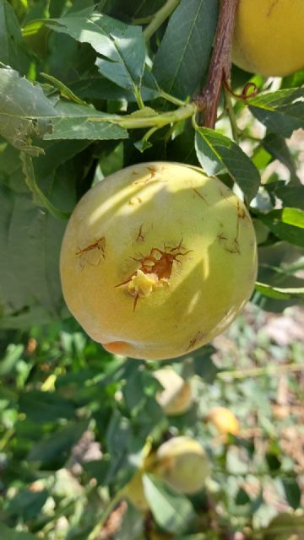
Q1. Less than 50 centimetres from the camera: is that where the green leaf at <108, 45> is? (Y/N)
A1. Y

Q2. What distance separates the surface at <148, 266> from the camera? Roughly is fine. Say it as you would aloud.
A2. Thirty centimetres

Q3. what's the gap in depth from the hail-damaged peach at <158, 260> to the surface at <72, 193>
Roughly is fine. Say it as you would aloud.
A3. Eight centimetres

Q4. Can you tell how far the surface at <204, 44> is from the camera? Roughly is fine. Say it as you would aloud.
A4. Thirty-five centimetres

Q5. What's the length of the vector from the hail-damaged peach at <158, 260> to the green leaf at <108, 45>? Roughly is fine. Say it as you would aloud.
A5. Nine centimetres

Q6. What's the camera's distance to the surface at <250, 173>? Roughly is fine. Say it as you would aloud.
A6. Thirty-three centimetres

